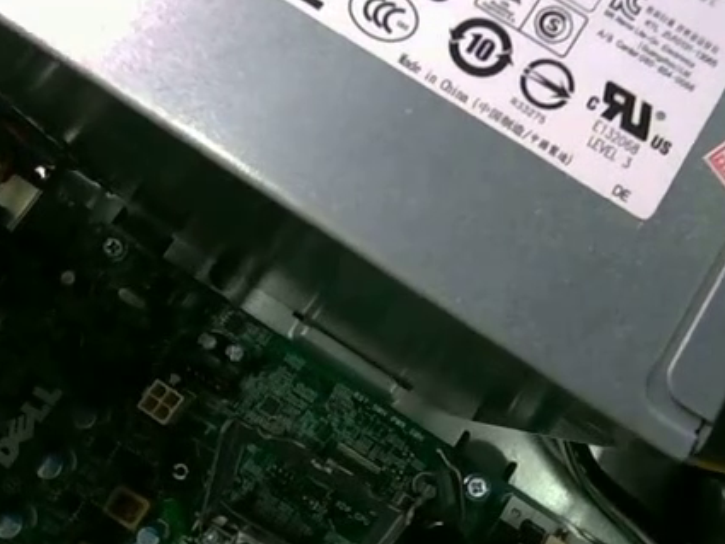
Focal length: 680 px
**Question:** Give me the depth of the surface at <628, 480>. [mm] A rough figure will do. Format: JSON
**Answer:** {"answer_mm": 213}

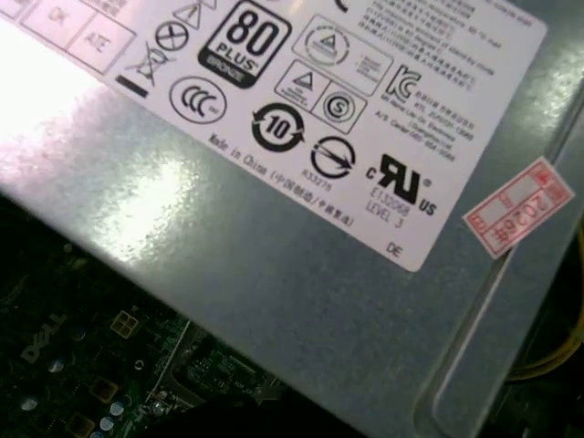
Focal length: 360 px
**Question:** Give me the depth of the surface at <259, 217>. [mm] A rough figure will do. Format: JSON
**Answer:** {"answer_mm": 46}

